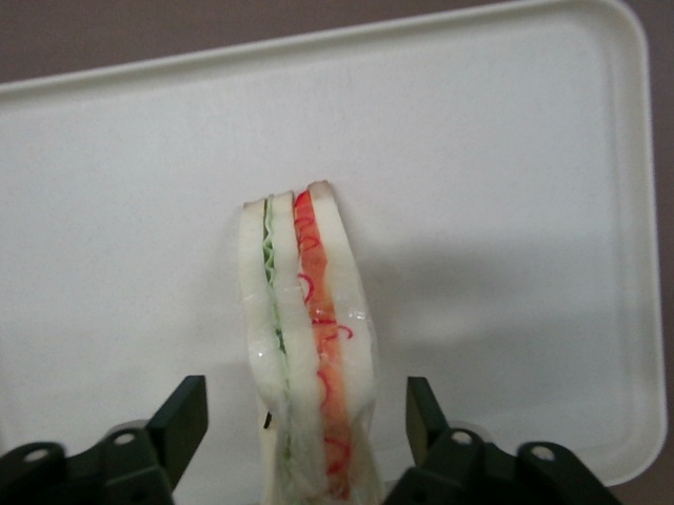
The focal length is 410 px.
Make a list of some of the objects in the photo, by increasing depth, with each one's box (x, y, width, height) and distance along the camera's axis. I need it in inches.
- wrapped sandwich: [239, 182, 143, 323], 6.1 in
- white tray: [0, 0, 666, 504], 8.5 in

